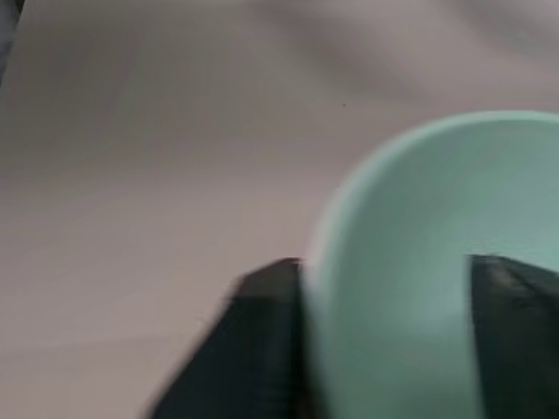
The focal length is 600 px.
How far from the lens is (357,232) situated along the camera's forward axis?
0.096 metres

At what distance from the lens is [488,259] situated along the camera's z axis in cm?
9.2

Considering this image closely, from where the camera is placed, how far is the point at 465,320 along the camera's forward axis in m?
0.118

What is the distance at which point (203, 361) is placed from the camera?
0.230 feet

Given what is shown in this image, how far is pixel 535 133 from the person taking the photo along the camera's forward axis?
130 mm

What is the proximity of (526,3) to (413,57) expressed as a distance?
0.078 metres

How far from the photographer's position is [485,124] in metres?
0.123

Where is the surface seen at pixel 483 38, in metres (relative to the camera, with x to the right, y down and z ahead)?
(0.092, -0.077, 0.263)

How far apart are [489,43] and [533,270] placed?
204 millimetres

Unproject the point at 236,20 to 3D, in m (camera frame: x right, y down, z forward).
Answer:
(-0.018, -0.081, 0.259)

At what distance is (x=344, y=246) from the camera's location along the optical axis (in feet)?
0.310

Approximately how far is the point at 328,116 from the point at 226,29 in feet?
0.211

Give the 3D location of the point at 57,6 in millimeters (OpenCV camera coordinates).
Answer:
(-93, -86, 261)

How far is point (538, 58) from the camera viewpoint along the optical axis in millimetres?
258

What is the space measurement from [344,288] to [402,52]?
184 millimetres

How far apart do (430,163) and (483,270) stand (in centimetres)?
2.9

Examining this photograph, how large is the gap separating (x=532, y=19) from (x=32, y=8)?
0.729 feet

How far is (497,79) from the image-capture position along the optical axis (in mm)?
247
